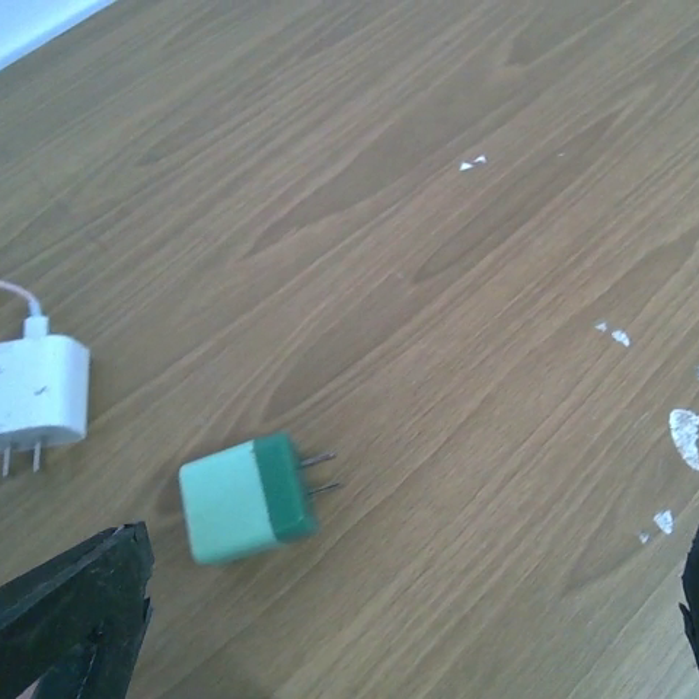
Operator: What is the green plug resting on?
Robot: The green plug is resting on a brown wood-grain surface.
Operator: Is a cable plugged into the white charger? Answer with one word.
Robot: Yes
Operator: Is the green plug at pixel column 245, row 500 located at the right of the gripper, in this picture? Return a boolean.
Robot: false
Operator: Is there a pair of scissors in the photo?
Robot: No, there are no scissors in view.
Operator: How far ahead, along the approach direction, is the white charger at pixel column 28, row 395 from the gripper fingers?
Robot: around 13.6 cm
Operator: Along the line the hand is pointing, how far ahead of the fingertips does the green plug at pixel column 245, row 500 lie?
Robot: around 10.2 cm
